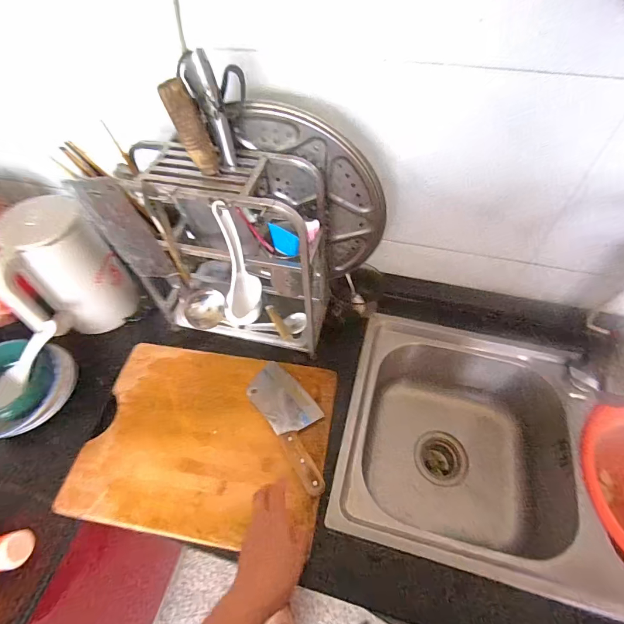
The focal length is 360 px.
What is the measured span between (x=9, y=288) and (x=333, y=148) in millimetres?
545

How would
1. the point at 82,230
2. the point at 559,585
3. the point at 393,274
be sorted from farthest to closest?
the point at 393,274
the point at 82,230
the point at 559,585

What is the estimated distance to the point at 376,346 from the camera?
0.712m

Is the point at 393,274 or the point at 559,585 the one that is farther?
the point at 393,274

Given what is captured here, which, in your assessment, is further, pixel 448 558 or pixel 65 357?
pixel 65 357

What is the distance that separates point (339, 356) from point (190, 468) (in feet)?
1.055

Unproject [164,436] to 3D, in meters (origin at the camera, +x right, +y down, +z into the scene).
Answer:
(-0.247, 0.209, 0.610)

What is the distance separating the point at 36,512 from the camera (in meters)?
0.569

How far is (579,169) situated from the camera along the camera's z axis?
0.545m

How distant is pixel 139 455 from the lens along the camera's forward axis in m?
0.604

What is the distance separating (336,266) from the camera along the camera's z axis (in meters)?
0.639

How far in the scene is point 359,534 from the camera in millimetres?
540

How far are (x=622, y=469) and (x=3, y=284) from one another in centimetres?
108.2

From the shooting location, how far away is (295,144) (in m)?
0.473

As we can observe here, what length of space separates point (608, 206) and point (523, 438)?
0.448m

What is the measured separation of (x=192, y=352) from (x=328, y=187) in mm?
395

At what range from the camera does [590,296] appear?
0.647 m

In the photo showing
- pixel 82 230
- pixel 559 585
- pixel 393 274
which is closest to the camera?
pixel 559 585

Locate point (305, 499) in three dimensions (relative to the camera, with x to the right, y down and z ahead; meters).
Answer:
(-0.010, 0.277, 0.541)

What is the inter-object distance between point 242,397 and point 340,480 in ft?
0.706

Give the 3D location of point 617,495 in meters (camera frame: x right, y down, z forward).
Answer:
(0.526, 0.316, 0.628)

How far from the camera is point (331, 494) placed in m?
0.563

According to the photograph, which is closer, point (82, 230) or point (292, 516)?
point (292, 516)
